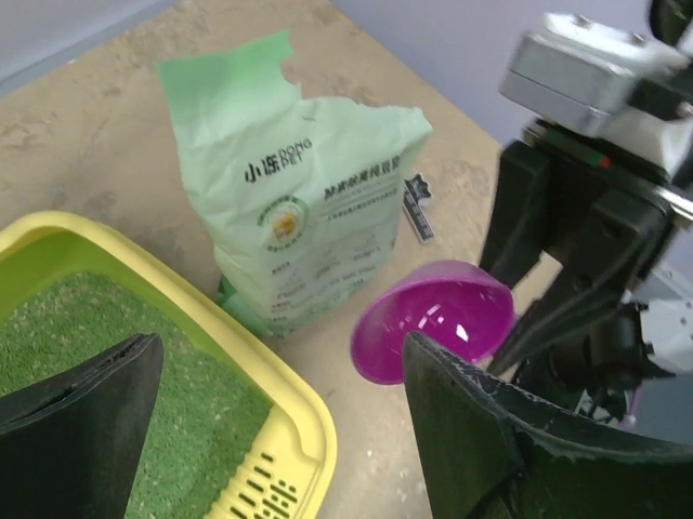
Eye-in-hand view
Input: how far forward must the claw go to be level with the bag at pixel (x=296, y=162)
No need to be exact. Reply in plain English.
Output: 219 millimeters from the fingertips.
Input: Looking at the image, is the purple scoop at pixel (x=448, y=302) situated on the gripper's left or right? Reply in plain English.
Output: Going by the photo, right.
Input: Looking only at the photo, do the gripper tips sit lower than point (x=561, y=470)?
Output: No.
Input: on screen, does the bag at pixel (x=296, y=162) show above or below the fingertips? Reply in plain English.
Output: In the 2D image, the bag at pixel (x=296, y=162) is above the fingertips.
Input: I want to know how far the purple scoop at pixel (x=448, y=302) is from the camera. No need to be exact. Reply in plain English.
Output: The purple scoop at pixel (x=448, y=302) sits about 231 millimeters away.
